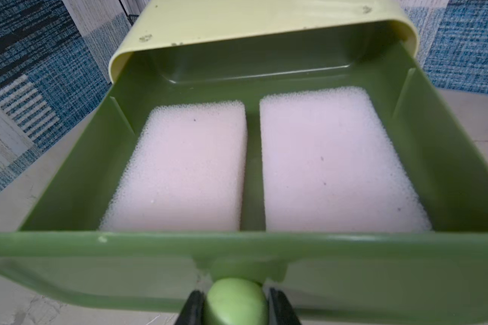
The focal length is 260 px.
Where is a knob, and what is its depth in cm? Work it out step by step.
Location: (234, 319)
Edges: (203, 314), (267, 317)
Size in the image = sqrt((267 - 203)**2 + (317 - 314)**2) = 64 px
Real size ~ 2.1 cm
Depth = focal length * real size / size in the image = 260 * 2.1 / 64 = 8.5 cm
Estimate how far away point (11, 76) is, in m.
0.470
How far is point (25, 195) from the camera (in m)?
0.425
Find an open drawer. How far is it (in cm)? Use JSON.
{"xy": [90, 161], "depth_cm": 15.4}
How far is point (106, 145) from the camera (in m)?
0.166
